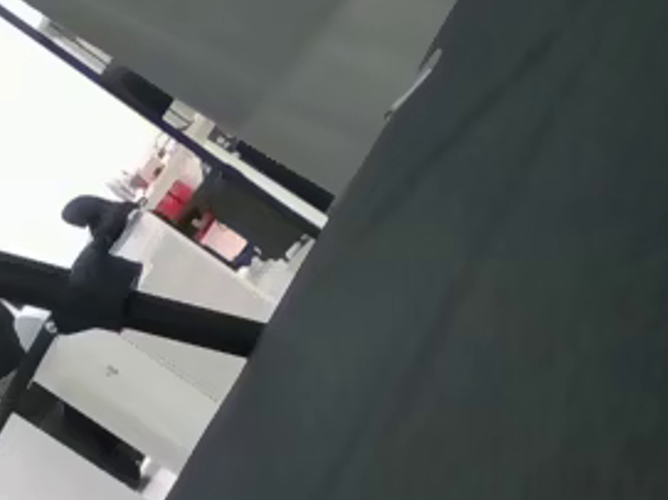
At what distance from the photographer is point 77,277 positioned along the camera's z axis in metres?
0.71

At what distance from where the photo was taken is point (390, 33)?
2.10m

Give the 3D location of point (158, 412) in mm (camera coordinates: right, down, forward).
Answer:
(-304, 283, 2598)

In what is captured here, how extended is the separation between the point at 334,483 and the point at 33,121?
640.3 cm

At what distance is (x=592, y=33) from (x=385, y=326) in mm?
109

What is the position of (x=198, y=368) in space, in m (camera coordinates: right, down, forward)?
(-0.223, 0.195, 2.464)

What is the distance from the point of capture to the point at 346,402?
0.44 m

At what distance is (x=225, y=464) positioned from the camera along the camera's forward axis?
549mm

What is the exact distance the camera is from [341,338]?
1.667 ft

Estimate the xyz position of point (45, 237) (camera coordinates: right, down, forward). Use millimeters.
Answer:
(-1245, -53, 6480)

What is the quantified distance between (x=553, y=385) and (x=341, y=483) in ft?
0.36

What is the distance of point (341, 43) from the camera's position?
2.17 metres

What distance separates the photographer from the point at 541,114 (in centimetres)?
45.4

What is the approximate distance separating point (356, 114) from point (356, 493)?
192.6cm

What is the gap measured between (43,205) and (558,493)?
21.022 feet

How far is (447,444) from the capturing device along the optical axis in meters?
0.32

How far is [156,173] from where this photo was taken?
6.37m
